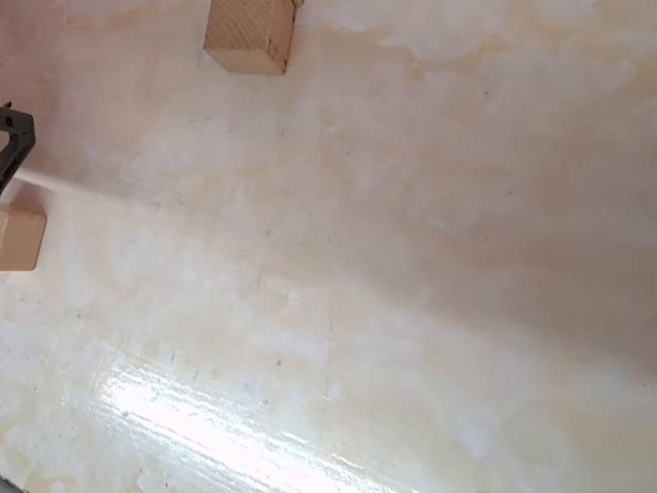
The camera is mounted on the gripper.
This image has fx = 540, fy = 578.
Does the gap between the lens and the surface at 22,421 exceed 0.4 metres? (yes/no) no
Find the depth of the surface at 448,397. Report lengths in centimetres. 23.2 centimetres
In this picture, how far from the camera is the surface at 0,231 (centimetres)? 24.0 centimetres
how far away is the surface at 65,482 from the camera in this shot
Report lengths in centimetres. 25.8 centimetres
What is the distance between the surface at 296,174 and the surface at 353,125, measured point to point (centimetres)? 3.1 centimetres
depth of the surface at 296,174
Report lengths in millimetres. 247 millimetres
